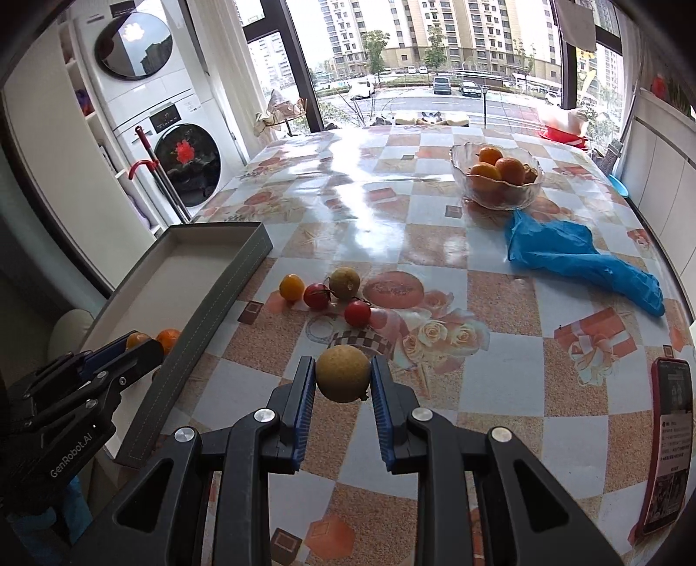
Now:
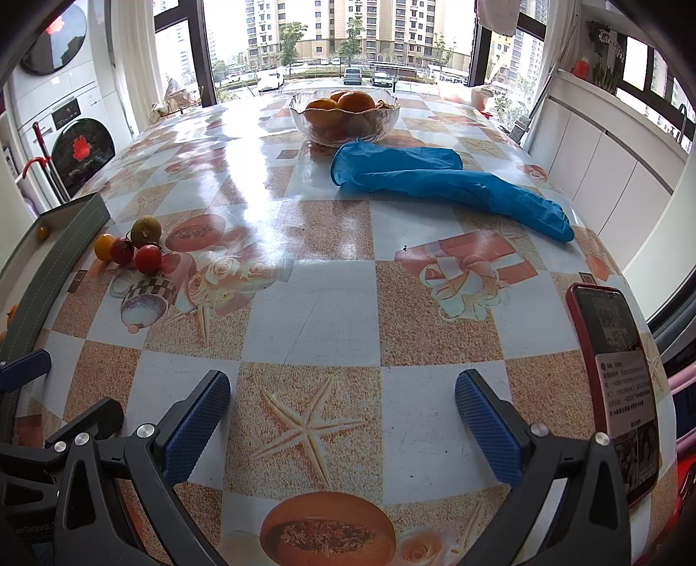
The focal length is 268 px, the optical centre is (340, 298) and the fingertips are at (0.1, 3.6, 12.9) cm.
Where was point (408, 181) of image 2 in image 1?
[562, 265]
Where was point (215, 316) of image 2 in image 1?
[434, 374]
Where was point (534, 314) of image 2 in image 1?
[630, 381]
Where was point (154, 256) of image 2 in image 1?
[366, 312]
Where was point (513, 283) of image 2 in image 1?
[621, 357]
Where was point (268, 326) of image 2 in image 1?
[476, 385]
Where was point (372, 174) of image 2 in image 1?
[535, 254]
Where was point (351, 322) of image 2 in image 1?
[528, 385]
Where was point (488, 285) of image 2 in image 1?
[606, 359]
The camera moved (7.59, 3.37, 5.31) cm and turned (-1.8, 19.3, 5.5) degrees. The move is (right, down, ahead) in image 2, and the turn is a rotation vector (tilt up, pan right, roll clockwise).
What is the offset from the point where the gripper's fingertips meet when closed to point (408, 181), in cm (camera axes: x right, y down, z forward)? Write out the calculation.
Same point in image 1: (562, 265)
Lens distortion: large, but it mostly cancels out here
With the camera's turn undone = (562, 265) rotated by (1.8, -19.3, -5.5) degrees = (437, 249)
Shift in y = 249 - 181 = 68 px
Pixels from centre = 249 - 298 = -49 px
Depth = (focal length * move down - pixels from centre * move ahead) / shift = (268 * 3.37 - (-49) * 5.31) / 68 = (903.16 - (-260.19)) / 68 = 1163.35 / 68 = 17.1 cm
Right of the camera ≈ 4.8 cm
Down from the camera ≈ -8.2 cm
Offset = (right, down, depth) - fingertips = (4.8, -8.2, 17.1) - (0.1, 3.6, 12.9) = (4.7, -11.8, 4.2) cm
Would closing now pinch that exact spot? no
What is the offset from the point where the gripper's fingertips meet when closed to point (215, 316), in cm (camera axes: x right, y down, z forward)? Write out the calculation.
Same point in image 1: (434, 374)
Lens distortion: too large to triangulate
Estimated depth ≈ 13.3 cm
Right of the camera ≈ -6.7 cm
Down from the camera ≈ 1.0 cm
Offset = (right, down, depth) - fingertips = (-6.7, 1.0, 13.3) - (0.1, 3.6, 12.9) = (-6.8, -2.6, 0.4) cm
Would closing now pinch that exact spot? no
